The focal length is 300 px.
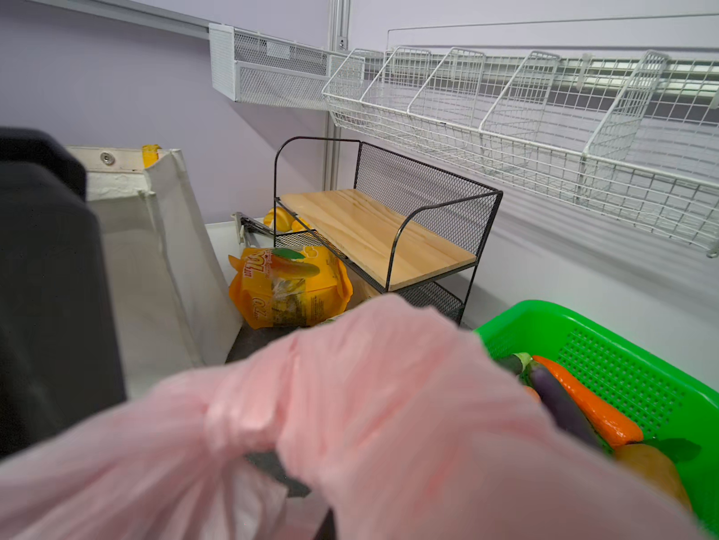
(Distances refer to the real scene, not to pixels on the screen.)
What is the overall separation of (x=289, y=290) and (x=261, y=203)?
16.58 inches

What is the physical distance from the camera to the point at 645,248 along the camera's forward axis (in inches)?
13.94

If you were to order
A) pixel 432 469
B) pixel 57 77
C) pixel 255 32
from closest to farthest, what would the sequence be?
pixel 432 469, pixel 57 77, pixel 255 32

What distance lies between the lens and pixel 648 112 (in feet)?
1.039

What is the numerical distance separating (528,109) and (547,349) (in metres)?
0.333

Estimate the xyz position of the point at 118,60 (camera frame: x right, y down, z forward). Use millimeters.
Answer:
(-415, -339, 536)

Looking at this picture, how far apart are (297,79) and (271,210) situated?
309mm

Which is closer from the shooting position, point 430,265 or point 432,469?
point 432,469

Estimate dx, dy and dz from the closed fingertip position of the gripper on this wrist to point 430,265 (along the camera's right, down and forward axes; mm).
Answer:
(79, -53, 253)

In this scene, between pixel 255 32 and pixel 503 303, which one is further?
pixel 255 32

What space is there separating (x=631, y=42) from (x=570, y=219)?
0.653 ft

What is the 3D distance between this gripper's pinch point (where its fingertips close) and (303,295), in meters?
0.365

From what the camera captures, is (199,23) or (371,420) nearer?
(371,420)

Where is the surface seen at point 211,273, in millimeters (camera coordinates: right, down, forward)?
(-189, 3, 402)

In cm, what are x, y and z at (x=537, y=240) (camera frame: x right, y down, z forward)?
(27.9, -4.4, 45.6)

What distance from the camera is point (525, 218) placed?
46.4 cm

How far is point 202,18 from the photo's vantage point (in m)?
0.571

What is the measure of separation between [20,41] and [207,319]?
503mm

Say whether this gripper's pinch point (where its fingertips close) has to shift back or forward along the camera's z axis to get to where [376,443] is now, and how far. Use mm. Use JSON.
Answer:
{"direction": "back", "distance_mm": 21}

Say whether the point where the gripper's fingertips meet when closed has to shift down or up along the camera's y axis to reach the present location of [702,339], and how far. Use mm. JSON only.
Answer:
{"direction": "down", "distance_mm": 28}

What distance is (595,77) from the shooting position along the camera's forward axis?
33.2cm

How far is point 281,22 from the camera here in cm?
64.6

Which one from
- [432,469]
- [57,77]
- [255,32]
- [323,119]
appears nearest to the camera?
[432,469]

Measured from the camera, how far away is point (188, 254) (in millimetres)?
356

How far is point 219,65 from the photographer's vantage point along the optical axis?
1.829 ft

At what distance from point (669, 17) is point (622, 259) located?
250mm

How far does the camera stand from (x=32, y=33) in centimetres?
47.3
